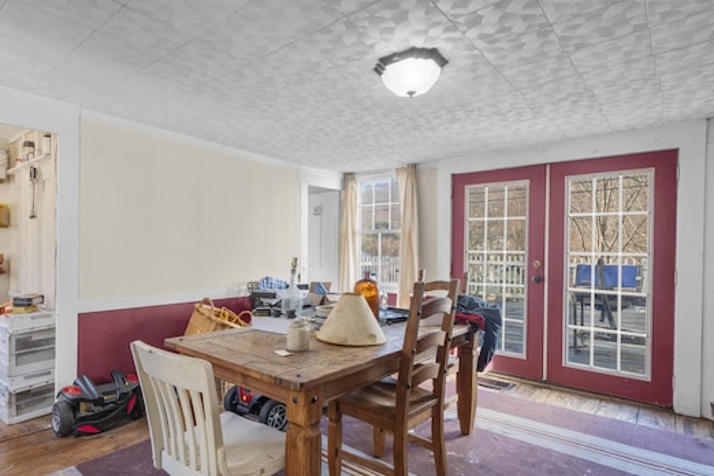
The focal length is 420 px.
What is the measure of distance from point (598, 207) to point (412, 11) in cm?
293

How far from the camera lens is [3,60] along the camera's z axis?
7.30 feet

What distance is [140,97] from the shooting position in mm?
2795

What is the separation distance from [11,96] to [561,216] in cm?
452

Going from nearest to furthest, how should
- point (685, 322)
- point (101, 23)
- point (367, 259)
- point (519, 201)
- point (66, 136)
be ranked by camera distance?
point (101, 23), point (66, 136), point (685, 322), point (519, 201), point (367, 259)

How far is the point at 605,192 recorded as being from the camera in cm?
392

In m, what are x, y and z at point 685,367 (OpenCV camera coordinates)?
(2.59, 1.03, 3.49)

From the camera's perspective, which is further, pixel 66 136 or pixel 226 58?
pixel 66 136

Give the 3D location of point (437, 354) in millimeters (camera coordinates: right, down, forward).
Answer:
(425, 637, 2273)

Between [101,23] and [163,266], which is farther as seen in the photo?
[163,266]

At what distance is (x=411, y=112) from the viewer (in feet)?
10.5

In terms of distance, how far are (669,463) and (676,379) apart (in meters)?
1.15

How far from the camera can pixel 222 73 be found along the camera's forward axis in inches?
96.2

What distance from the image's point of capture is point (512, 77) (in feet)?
8.52

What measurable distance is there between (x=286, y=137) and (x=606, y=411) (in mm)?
3555

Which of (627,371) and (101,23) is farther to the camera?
(627,371)

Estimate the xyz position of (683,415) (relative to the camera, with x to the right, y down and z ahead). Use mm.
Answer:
(2563, 1408, 3459)

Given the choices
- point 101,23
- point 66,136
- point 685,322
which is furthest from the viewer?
point 685,322

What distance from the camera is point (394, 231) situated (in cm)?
531

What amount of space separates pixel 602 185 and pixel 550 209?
46 centimetres

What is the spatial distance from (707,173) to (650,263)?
0.79m

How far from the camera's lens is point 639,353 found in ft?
12.3

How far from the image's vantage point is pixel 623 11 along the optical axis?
192 cm
